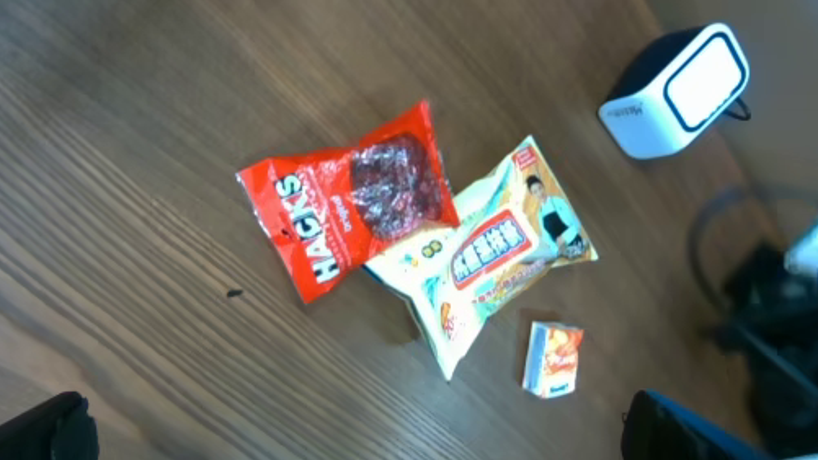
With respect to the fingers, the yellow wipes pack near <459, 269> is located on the right.
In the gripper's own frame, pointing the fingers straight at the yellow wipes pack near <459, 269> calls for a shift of 87 mm right and 164 mm down.
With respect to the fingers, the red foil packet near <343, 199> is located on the left.
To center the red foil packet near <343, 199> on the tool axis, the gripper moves 13 mm left and 85 mm down.
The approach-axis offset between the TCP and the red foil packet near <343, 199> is 308 mm.
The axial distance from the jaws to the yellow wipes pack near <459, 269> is 337 mm.
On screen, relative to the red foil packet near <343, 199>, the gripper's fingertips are lower.
